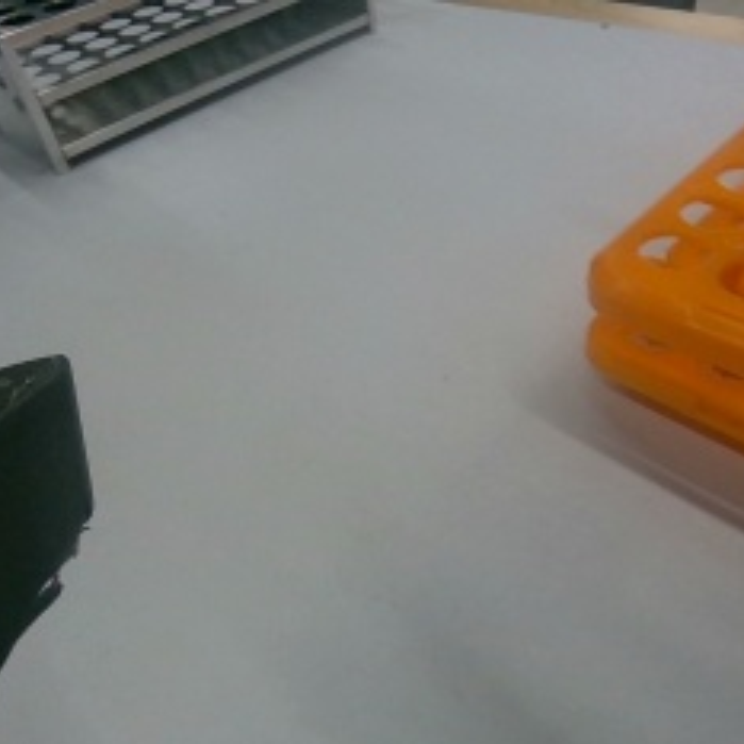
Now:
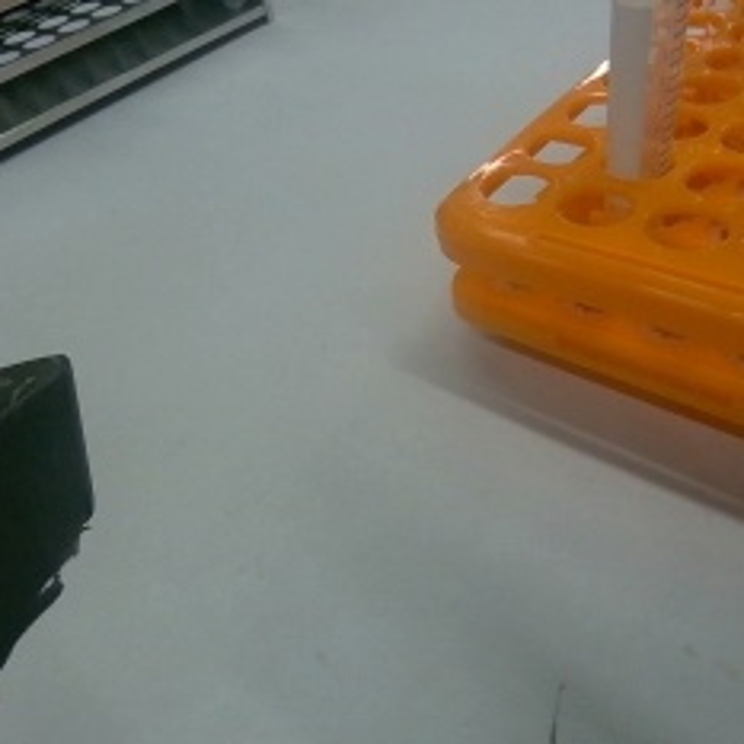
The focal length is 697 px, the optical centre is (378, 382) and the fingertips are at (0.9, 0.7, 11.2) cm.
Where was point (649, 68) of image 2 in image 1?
out of view
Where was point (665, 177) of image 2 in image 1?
out of view
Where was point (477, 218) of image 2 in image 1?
[634, 275]
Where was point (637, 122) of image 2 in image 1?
out of view
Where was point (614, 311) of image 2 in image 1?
out of view
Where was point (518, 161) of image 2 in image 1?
[674, 219]
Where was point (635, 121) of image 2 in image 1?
out of view
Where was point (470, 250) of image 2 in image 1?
[615, 302]
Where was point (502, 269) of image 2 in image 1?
[640, 323]
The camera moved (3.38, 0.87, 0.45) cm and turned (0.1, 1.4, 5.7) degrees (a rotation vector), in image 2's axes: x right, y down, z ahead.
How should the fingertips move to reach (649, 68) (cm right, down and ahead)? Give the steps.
In image 1: out of view, so can't triangulate
Depth ≈ 15.4 cm
Right of the camera = (x − centre x) × depth ÷ focal length = (649 − 378) × 15.4 ÷ 697 = 6.0 cm
Down from the camera = (y − centre y) × depth ÷ focal length = (68 − 382) × 15.4 ÷ 697 = -6.9 cm
Offset = (right, down, depth) − fingertips = (6.0, -6.9, 15.4) − (0.9, 0.7, 11.2) = (5.1, -7.6, 4.2) cm
Is that point where the fingertips would close? no
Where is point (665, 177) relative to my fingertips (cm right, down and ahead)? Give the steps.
In image 1: out of view, so can't triangulate
Depth ≈ 17.3 cm
Right of the camera = (x − centre x) × depth ÷ focal length = (665 − 378) × 17.3 ÷ 697 = 7.1 cm
Down from the camera = (y − centre y) × depth ÷ focal length = (177 − 382) × 17.3 ÷ 697 = -5.1 cm
Offset = (right, down, depth) − fingertips = (7.1, -5.1, 17.3) − (0.9, 0.7, 11.2) = (6.2, -5.8, 6.1) cm
Is that point where the fingertips would close? no
